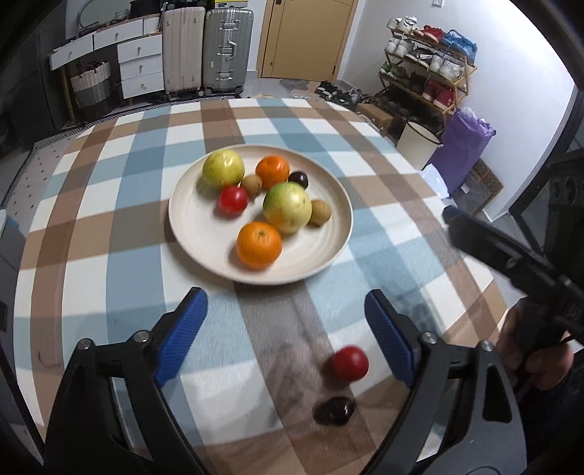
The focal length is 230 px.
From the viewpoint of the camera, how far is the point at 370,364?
0.666 feet

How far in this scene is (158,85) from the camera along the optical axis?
159.8 cm

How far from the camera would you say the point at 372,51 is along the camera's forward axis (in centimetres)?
211.4

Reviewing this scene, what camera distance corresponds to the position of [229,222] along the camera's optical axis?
0.955ft

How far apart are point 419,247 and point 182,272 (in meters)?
0.358

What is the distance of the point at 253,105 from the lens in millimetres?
556

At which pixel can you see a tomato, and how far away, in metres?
(349, 363), 0.182 metres

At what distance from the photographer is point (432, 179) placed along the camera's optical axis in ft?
4.569

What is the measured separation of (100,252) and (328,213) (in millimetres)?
321

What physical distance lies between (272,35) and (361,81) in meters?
1.392

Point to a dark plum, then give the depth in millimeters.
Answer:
[335,410], 154 millimeters

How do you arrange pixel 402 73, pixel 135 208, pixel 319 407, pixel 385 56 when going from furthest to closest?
pixel 385 56, pixel 402 73, pixel 135 208, pixel 319 407

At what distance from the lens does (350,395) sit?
7.09 inches

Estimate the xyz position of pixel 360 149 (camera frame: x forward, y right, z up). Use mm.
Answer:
(493, 179, 188)

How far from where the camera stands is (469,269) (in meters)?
0.322

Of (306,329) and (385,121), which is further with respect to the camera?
(385,121)

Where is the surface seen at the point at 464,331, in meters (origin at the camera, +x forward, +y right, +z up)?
(0.241, 0.281, -0.161)

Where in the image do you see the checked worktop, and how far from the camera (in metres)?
[110,234], 0.246 metres

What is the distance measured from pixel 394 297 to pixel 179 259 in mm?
281

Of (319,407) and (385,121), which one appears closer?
(319,407)
